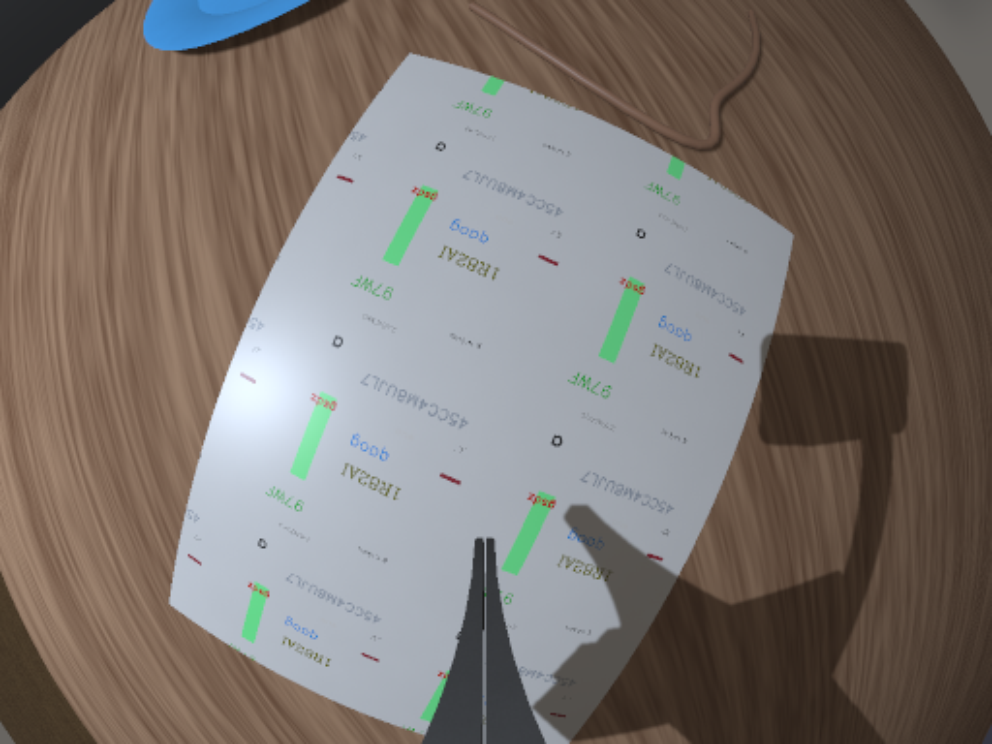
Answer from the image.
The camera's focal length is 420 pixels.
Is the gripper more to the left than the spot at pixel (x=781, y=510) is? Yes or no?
Yes

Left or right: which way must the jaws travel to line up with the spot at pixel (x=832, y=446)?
Right

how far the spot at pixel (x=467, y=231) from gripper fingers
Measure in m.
Roughly 0.113 m

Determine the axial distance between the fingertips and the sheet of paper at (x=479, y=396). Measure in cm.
Roughly 5.9 cm

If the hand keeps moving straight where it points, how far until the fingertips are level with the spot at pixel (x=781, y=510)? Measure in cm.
Roughly 2.8 cm

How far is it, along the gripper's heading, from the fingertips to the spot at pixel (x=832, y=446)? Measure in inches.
Roughly 1.8 in

